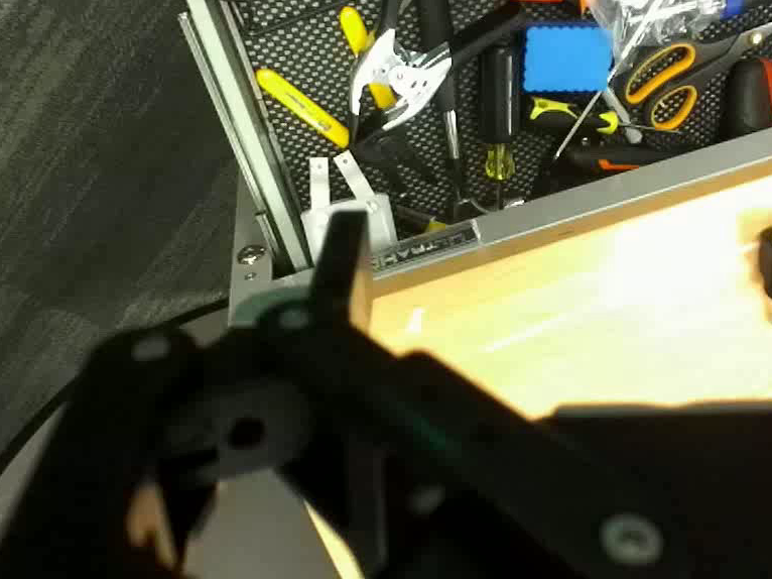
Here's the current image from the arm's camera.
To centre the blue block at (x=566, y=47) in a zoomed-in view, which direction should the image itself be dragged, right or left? Left
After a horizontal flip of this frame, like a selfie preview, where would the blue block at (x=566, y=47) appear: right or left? Left
